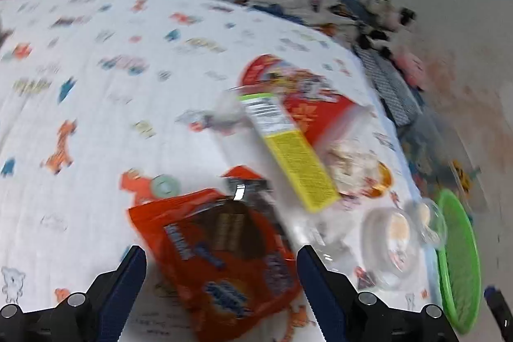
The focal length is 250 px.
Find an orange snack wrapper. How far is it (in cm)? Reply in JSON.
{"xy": [231, 270], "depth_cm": 14.8}
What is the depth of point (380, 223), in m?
0.21
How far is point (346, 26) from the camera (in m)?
0.92
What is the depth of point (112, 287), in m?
0.08
